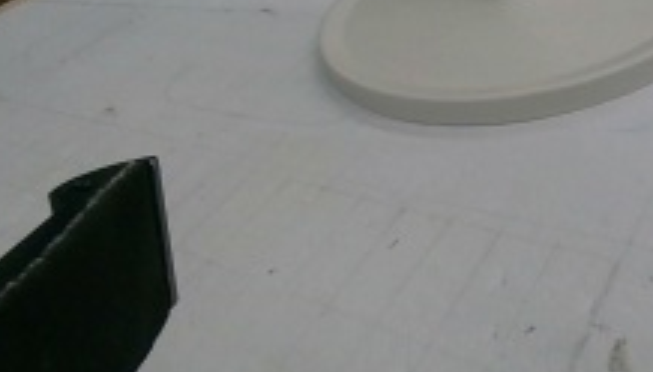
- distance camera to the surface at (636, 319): 170 millimetres
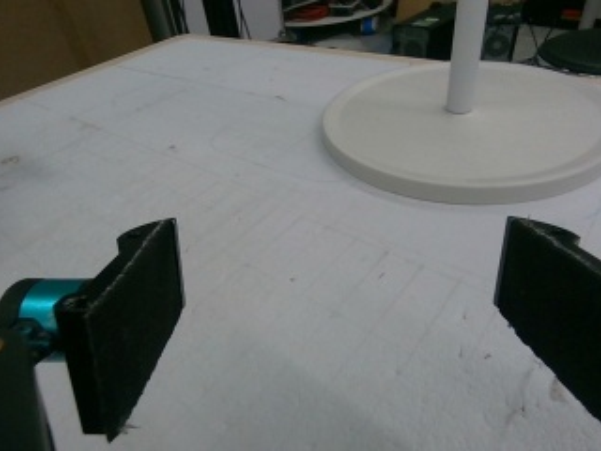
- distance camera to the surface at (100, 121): 414 millimetres
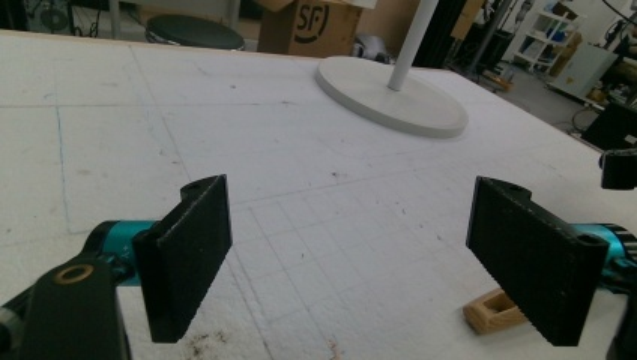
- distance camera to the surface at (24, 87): 239 millimetres
